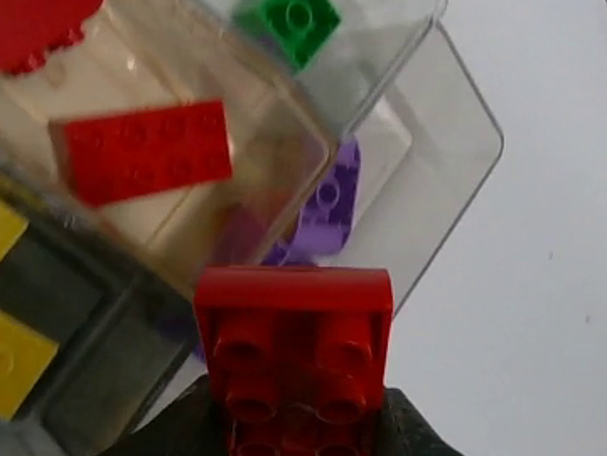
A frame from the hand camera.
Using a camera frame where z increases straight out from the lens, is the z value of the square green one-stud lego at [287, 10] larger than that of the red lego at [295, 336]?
yes
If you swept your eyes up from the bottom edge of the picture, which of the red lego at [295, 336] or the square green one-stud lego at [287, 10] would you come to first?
the red lego
